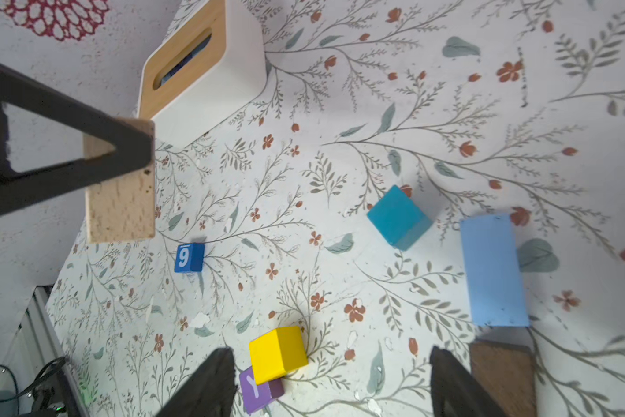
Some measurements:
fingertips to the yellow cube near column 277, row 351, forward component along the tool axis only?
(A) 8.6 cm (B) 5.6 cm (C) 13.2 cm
A
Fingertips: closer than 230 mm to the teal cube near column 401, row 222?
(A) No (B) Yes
B
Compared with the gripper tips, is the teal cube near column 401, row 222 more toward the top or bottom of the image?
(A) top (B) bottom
A
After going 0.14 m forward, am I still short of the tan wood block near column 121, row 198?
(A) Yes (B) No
B
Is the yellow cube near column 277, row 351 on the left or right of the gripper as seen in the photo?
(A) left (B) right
A
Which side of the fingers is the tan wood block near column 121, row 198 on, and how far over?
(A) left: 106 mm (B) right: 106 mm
A
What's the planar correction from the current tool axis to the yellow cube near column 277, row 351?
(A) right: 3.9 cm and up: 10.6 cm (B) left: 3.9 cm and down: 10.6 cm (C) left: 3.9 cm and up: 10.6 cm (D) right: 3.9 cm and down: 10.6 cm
B
